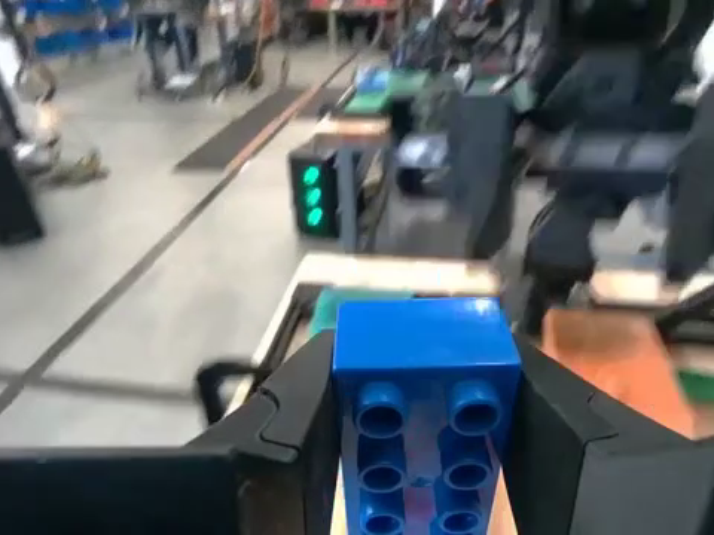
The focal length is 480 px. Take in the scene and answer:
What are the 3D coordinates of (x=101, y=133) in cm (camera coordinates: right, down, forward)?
(-247.3, -130.6, 474.2)

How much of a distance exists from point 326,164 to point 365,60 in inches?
175.27

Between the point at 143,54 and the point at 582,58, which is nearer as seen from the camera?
the point at 582,58

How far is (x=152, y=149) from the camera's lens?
434.8 cm

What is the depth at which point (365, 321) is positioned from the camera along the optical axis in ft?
0.303

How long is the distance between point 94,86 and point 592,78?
276.87 inches

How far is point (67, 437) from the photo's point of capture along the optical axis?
5.439ft

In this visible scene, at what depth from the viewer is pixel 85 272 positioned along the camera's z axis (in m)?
2.580

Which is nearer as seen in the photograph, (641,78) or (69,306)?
(641,78)

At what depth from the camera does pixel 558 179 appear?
22.3cm

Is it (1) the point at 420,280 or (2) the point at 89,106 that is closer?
(1) the point at 420,280

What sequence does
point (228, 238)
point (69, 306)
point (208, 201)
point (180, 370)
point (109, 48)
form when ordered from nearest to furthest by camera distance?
1. point (180, 370)
2. point (69, 306)
3. point (228, 238)
4. point (208, 201)
5. point (109, 48)

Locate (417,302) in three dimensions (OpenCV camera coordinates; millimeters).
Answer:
(12, 7, 97)

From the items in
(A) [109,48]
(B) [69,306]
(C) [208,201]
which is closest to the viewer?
(B) [69,306]

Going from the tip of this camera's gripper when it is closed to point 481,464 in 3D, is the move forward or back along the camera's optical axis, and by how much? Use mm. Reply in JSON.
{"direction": "back", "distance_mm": 23}

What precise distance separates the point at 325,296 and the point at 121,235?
2.664 m

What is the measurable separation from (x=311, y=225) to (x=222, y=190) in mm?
1049

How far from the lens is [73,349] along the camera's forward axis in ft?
6.747

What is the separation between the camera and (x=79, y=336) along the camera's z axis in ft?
7.007

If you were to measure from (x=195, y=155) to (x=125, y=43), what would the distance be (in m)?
3.335

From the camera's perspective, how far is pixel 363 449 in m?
0.089

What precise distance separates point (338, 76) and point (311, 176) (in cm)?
408.2

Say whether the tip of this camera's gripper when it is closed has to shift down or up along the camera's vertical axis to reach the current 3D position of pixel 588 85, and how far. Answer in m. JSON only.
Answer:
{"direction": "up", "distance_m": 0.099}

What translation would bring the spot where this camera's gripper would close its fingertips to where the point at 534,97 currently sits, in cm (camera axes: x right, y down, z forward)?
(6.8, -9.8, 10.9)

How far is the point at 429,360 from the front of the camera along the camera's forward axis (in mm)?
83

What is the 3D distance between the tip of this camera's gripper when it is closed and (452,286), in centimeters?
69.8

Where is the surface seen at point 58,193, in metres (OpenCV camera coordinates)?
(-2.147, -0.530, 3.524)
